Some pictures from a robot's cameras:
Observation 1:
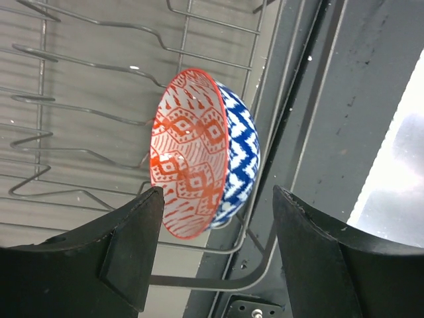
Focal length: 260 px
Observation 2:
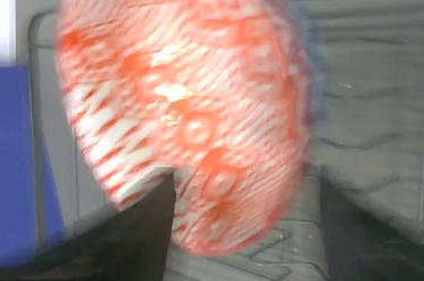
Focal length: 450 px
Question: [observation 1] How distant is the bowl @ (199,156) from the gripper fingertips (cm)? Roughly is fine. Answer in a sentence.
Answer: From the end effector fingertips to the bowl @ (199,156) it is 5cm.

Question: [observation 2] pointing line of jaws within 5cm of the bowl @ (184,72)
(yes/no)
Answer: yes

